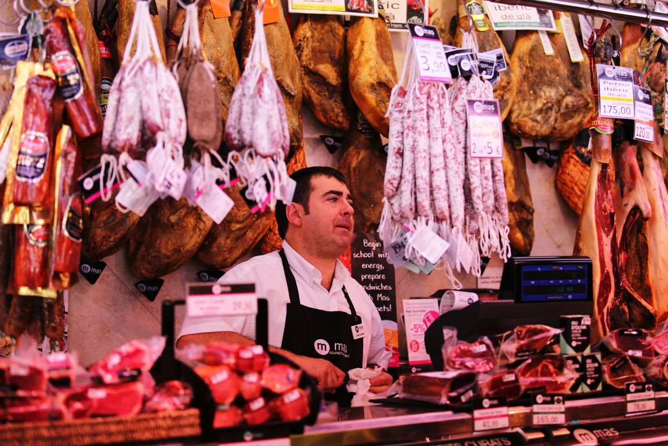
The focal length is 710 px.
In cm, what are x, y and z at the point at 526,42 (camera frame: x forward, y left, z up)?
(457, -125, 117)

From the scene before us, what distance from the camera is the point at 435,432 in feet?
6.93

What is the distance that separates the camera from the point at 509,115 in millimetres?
4484

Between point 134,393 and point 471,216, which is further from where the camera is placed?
point 471,216

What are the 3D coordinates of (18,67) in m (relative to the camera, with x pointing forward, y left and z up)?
(2.38, 1.06, 0.52)

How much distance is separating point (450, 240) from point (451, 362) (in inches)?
45.2

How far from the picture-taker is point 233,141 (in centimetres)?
242

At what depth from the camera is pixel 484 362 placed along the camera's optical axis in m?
2.35

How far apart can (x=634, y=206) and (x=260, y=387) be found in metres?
2.95

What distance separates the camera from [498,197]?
3625 mm

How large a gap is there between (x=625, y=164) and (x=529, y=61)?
3.03 feet

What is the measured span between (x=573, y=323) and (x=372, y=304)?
5.28ft

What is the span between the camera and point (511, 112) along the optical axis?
14.7ft

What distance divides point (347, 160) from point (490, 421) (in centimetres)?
235

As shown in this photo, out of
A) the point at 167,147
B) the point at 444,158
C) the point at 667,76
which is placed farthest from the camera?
the point at 667,76

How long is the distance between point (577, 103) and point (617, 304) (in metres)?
1.41

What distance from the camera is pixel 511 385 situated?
7.60 feet

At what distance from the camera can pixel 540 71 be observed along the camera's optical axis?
4.51m

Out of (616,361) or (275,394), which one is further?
(616,361)

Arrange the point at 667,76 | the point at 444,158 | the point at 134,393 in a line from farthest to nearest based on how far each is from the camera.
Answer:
the point at 667,76 → the point at 444,158 → the point at 134,393

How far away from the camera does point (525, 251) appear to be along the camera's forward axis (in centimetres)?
466

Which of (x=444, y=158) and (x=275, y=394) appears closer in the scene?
(x=275, y=394)

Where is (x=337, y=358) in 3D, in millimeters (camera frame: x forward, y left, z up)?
(3371, -15, -646)
